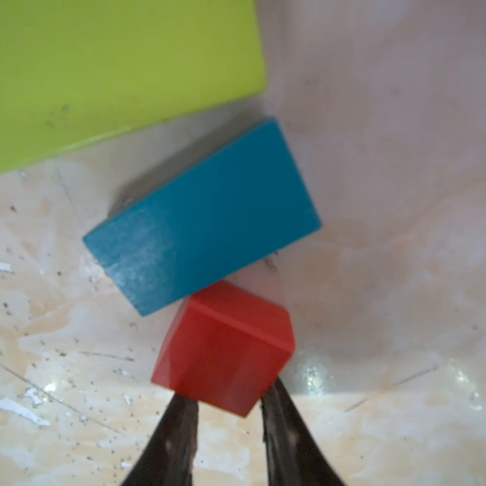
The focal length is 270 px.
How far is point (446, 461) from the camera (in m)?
0.11
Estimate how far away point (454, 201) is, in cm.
6.9
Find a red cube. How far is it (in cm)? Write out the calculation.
Location: (229, 343)
Edge pixels: (204, 401), (252, 294)
Span in the image = √((252 − 204)² + (401 − 294)²) = 117 px
Physical span ≈ 3.2 cm
Depth = focal length × physical span ÷ span in the image = 270 × 3.2 ÷ 117 = 7.4 cm
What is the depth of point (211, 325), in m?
0.07
